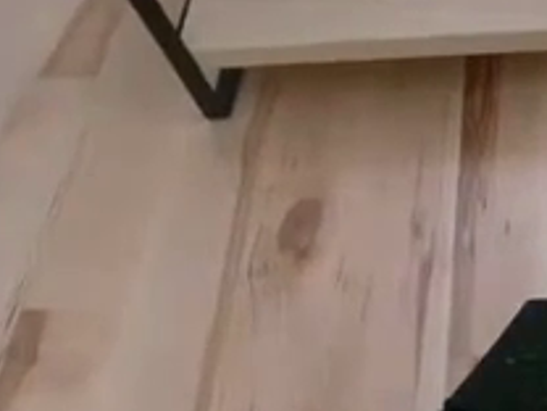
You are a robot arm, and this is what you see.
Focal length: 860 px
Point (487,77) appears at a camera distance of 15.3 in.
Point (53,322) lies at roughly 14.8 in from the camera.
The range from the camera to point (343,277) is 13.8 in.
